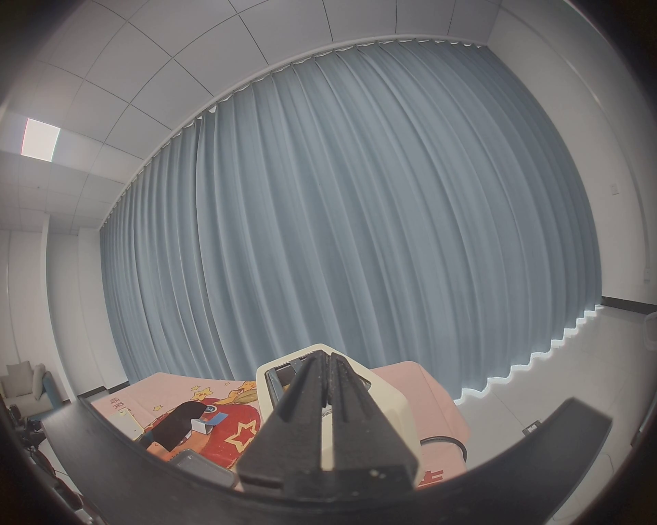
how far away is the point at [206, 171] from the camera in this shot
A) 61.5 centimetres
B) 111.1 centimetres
B
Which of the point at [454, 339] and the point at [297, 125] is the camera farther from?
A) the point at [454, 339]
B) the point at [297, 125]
B
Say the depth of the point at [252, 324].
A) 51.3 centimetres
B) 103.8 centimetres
B
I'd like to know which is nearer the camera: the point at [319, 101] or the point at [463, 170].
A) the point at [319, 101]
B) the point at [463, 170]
B
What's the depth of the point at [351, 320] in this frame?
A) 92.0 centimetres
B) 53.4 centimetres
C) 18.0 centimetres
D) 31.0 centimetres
A
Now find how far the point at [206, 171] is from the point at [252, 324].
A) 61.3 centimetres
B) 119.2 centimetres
B
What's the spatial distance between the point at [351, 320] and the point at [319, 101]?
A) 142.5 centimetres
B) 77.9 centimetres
A
